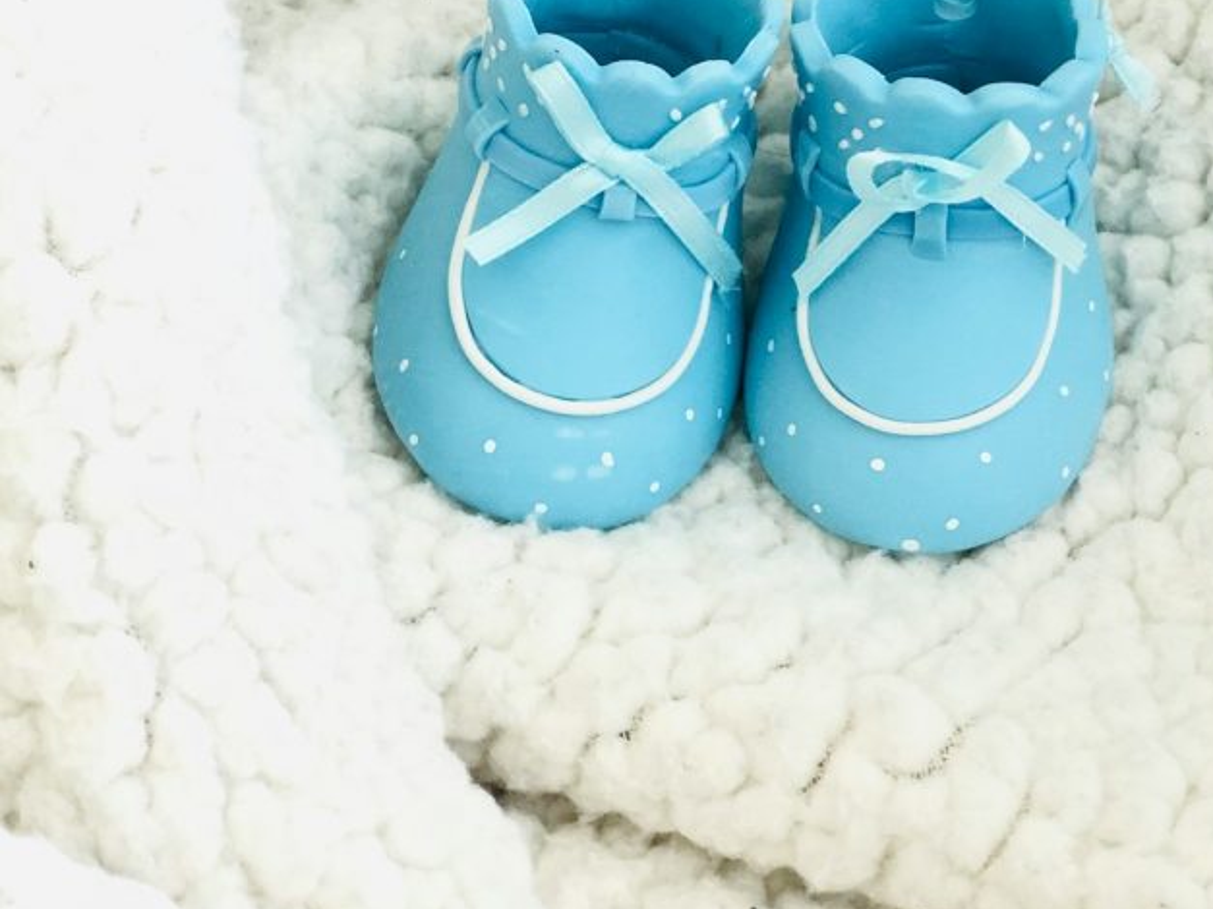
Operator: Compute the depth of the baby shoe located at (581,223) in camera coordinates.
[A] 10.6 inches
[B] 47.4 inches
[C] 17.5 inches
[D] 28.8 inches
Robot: [A]
